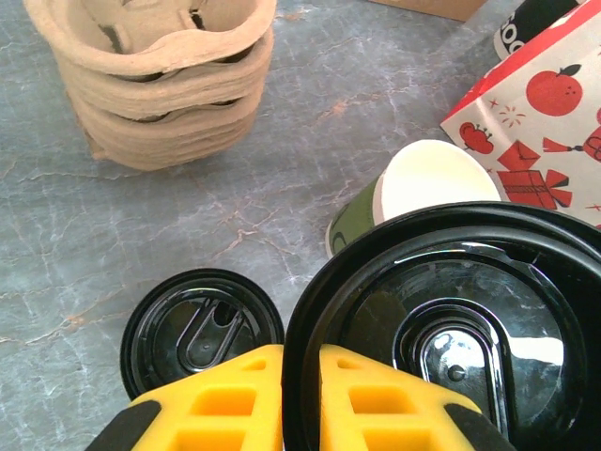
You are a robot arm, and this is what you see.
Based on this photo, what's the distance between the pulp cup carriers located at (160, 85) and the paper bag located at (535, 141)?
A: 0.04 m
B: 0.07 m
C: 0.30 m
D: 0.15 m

C

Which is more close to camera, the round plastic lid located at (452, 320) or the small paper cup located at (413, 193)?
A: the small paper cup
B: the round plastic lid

B

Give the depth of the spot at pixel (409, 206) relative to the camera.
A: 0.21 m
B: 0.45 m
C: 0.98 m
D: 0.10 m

A

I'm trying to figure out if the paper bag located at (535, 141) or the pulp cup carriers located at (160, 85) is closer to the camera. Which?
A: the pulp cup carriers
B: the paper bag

A

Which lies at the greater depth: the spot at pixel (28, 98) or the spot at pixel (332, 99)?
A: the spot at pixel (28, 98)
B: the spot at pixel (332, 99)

B

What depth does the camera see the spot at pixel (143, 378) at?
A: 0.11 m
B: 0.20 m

B

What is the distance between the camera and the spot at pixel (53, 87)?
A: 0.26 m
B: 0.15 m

A

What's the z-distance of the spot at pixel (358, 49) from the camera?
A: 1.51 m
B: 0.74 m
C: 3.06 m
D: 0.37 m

D

